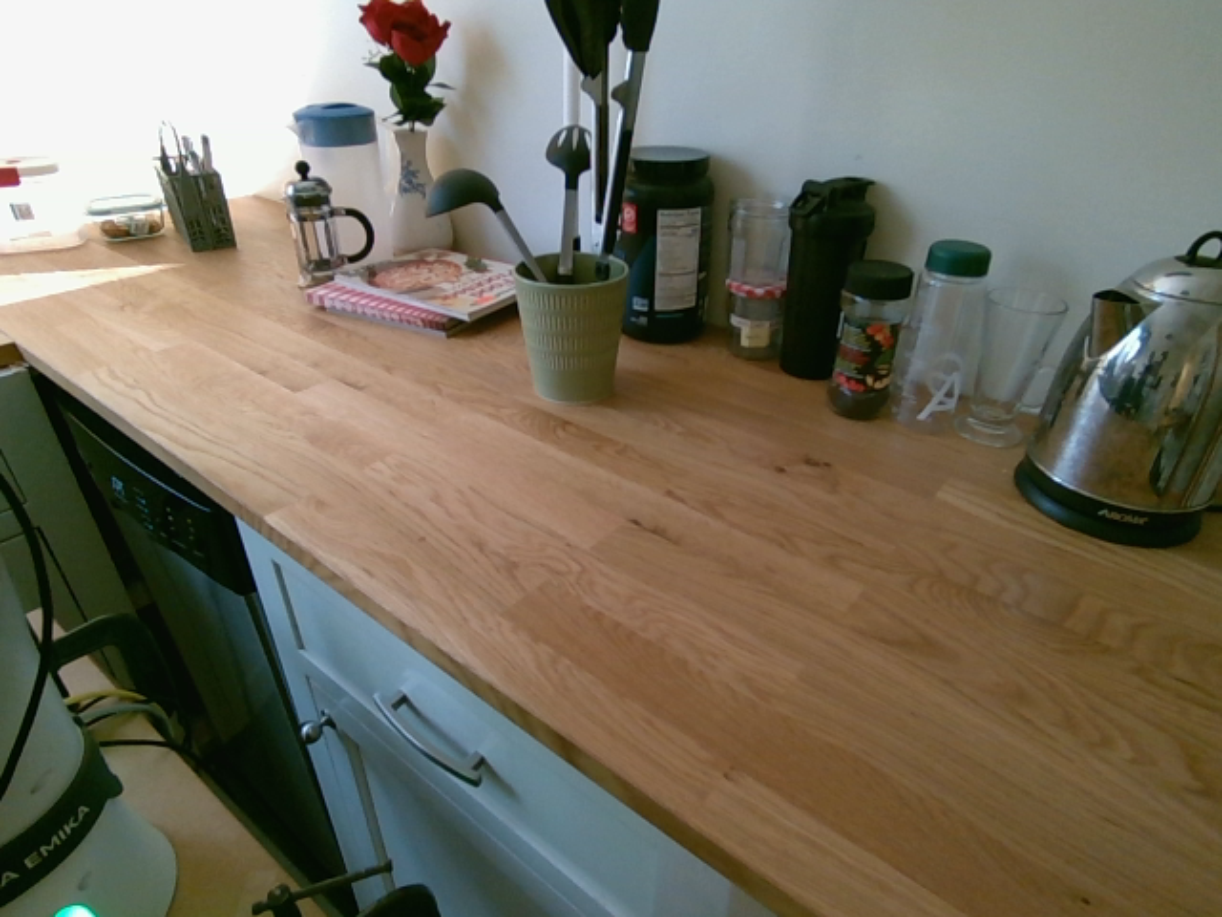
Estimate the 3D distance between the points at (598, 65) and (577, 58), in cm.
2.1
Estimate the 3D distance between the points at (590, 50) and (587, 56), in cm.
0.8
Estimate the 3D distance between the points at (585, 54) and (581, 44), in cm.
0.9
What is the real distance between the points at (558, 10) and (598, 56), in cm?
5.2
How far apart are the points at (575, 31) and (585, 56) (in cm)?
2.3
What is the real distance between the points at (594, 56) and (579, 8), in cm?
4.4
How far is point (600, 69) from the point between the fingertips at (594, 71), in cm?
1.0
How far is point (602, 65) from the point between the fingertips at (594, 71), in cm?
1.1
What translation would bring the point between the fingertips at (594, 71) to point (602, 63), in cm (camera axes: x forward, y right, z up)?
-0.9, 0.7, 0.3
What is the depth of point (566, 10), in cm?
66.8
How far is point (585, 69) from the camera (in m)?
0.71
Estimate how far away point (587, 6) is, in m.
0.65
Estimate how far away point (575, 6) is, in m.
0.66
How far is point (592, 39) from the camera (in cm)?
68.0
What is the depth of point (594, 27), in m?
0.67
